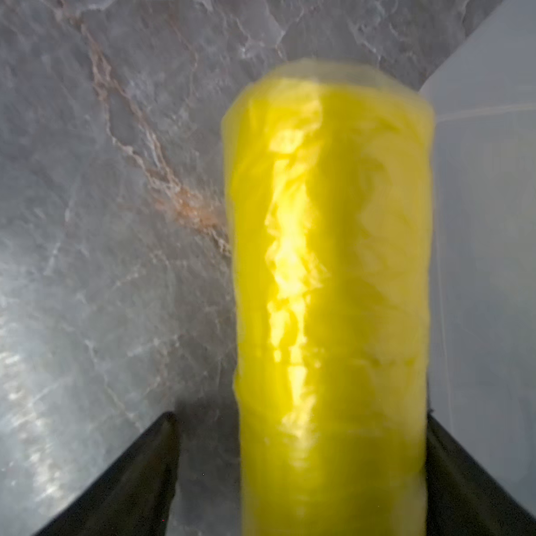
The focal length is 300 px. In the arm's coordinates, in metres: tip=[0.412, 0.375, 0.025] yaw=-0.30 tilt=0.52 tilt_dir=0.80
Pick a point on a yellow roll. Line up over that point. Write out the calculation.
Yellow roll: at (329, 131)
Spot straight below the gripper: (285, 419)
Offset right in the picture ≈ -0.002 m
Offset up in the picture ≈ 0.074 m
Picture right, in the arm's axes = (cos(yaw), sin(yaw)) = (cos(-0.30), sin(-0.30)) = (0.955, -0.296)
Picture up, in the arm's axes = (-sin(yaw), cos(yaw)) = (0.296, 0.955)
Move = offset right × picture right + offset up × picture up = -0.002 × (0.955, -0.296) + 0.074 × (0.296, 0.955) = (0.020, 0.071) m
Target = tip + move = (0.412, 0.375) + (0.020, 0.071) = (0.432, 0.446) m
Distance to move = √(0.020² + 0.071²) = 0.074 m
Already lined up (within 0.02 m)? 0.074 ≥ 0.02, so no
